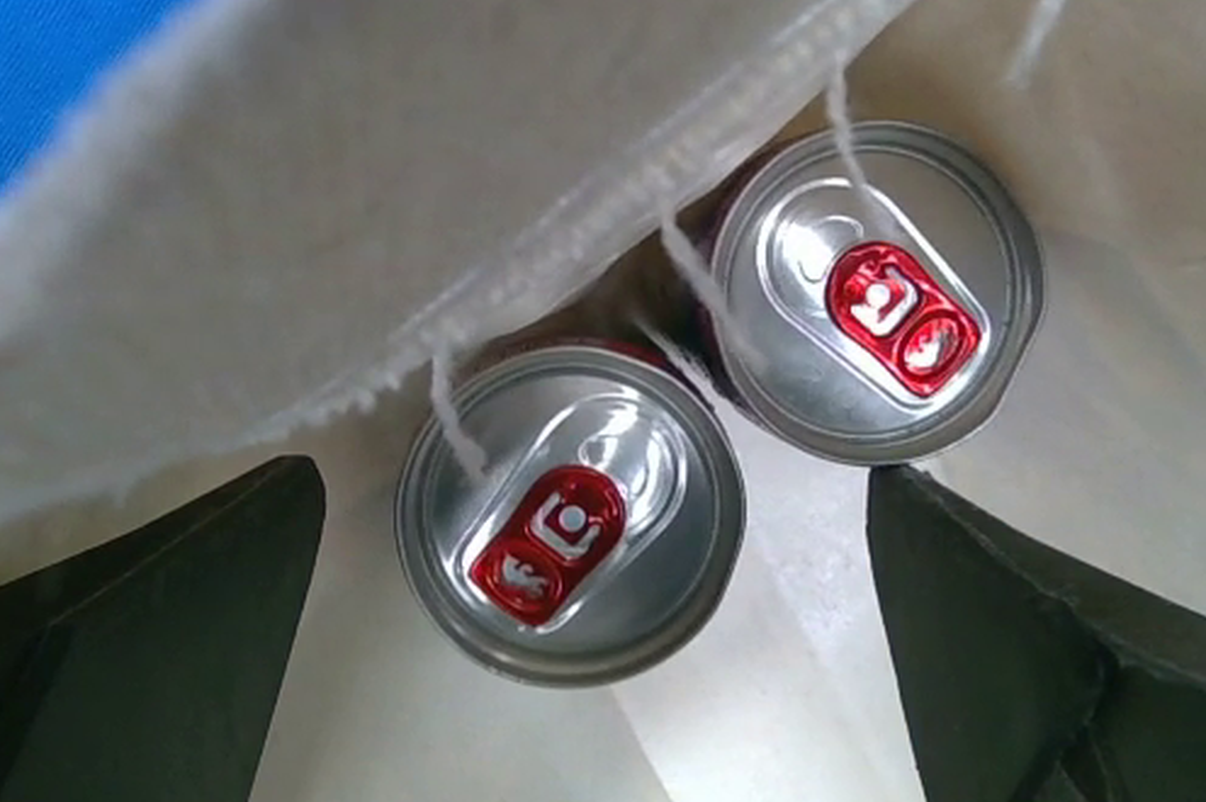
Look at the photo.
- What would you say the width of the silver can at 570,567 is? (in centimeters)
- 5.1 centimeters
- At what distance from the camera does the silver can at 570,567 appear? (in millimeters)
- 140 millimeters
